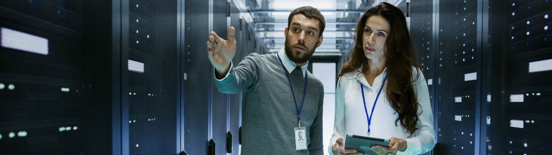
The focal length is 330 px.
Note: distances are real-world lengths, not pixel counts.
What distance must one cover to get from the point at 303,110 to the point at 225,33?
1413 millimetres

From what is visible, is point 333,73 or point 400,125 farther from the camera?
point 333,73

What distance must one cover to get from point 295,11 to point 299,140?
66 centimetres

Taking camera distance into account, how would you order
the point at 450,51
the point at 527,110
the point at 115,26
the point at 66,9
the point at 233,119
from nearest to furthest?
the point at 66,9 < the point at 115,26 < the point at 527,110 < the point at 450,51 < the point at 233,119

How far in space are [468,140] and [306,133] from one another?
0.90 meters

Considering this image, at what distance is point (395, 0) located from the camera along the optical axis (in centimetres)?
308

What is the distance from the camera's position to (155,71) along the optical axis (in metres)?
1.33

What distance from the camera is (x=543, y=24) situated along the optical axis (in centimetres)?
108

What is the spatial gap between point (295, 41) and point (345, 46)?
23.8ft

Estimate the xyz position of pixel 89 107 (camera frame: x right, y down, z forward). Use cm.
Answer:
(-49, 8, 85)

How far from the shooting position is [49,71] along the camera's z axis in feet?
2.31

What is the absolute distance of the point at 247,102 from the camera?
167cm

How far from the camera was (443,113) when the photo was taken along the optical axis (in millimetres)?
2170

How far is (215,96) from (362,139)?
4.89 feet

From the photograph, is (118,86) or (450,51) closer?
(118,86)

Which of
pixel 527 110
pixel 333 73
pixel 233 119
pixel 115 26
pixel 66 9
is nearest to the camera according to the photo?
pixel 66 9

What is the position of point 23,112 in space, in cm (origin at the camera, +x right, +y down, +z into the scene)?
(-49, 7, 64)

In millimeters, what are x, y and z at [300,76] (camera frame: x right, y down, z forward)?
(125, -6, 1693)

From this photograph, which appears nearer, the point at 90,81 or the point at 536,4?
the point at 90,81

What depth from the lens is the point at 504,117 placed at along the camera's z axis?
1384 millimetres

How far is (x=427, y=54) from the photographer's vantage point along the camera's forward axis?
2.37m

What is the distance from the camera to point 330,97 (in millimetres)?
13695

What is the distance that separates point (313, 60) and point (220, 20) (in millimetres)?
10429
